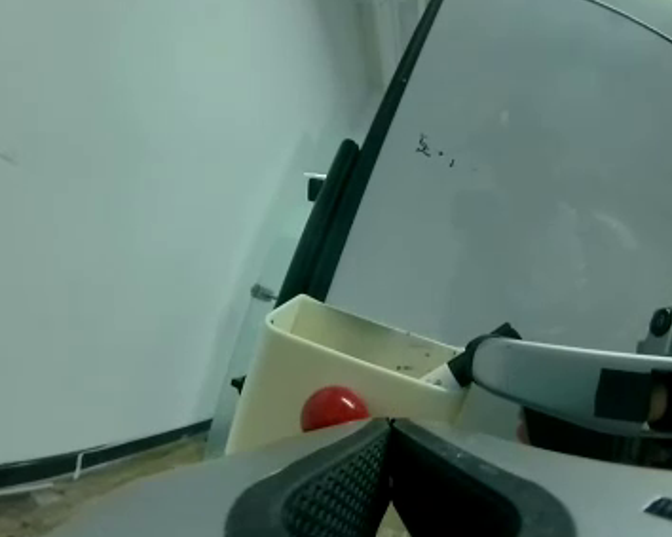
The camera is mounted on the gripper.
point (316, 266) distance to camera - 26.6 centimeters
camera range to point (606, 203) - 22.9 centimeters
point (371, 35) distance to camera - 220.3 centimeters
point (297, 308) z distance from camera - 20.4 centimeters
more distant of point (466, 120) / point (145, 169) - point (145, 169)
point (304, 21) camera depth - 160.6 centimeters
